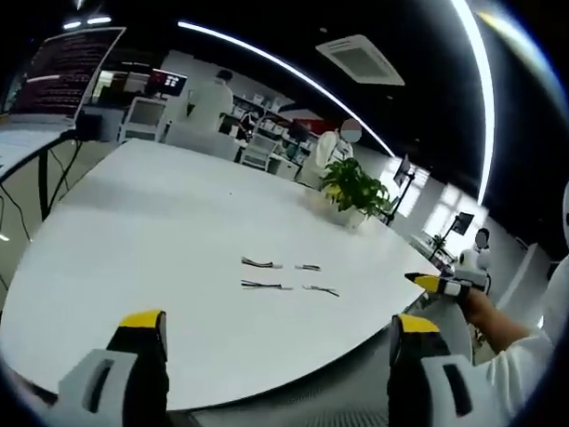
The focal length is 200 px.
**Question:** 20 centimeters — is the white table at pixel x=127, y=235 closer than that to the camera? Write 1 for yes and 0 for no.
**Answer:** 0

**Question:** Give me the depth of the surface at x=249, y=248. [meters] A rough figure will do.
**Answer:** approximately 0.40 meters

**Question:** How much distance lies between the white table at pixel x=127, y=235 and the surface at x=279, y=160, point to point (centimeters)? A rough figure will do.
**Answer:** approximately 350 centimeters

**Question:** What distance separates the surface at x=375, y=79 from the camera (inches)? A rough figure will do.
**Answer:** approximately 91 inches

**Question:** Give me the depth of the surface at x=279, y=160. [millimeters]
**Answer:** approximately 3596 millimeters

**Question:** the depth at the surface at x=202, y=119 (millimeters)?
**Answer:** approximately 2321 millimeters

